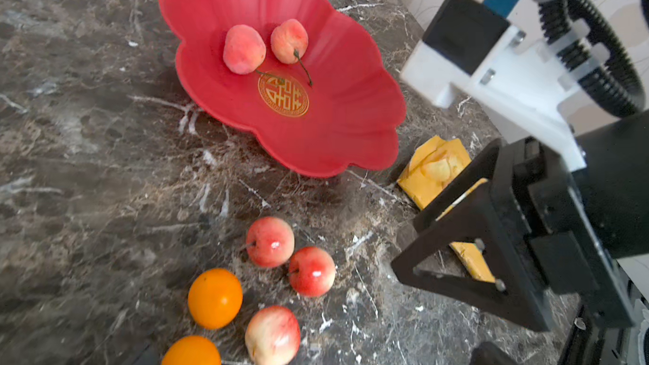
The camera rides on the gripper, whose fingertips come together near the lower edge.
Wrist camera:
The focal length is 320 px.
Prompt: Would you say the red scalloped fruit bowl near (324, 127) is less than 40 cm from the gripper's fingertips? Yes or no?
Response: yes

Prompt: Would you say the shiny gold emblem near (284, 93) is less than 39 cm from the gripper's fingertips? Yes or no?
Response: yes

